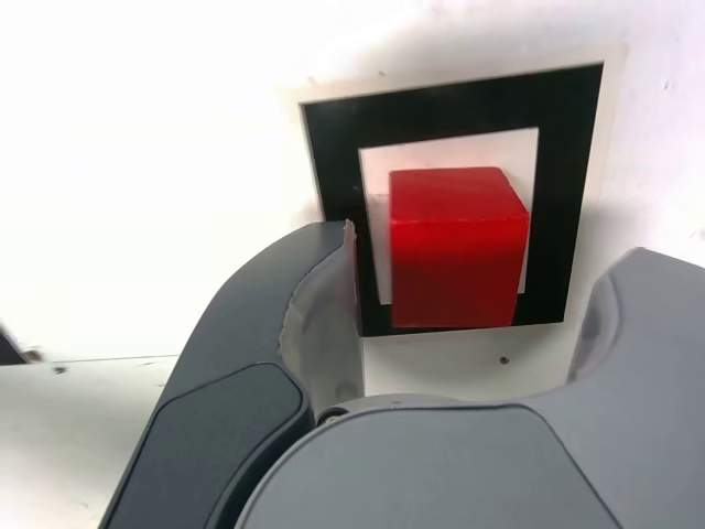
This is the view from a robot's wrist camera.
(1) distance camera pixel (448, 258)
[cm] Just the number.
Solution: 12.7
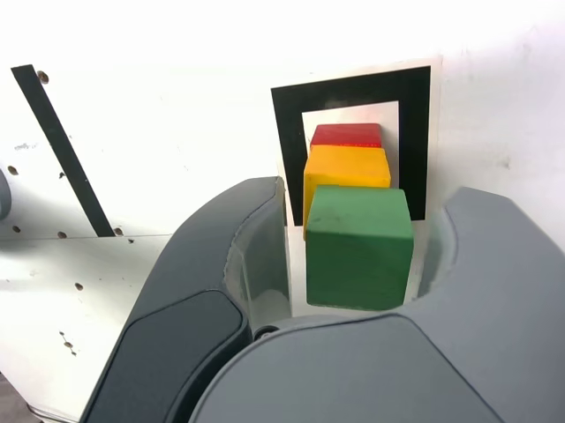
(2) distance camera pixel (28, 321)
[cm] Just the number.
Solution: 41.7
